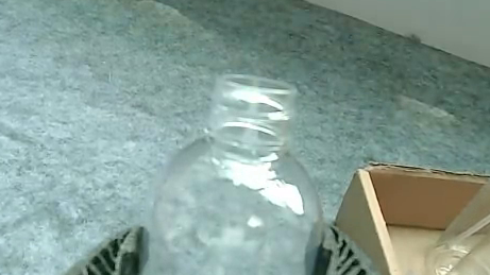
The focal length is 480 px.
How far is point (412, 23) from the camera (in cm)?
42.1
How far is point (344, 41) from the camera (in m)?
0.405
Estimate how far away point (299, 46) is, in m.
0.390
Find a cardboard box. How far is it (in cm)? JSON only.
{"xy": [396, 208], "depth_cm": 25.5}
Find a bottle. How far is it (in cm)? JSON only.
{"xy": [234, 236], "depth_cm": 11.1}
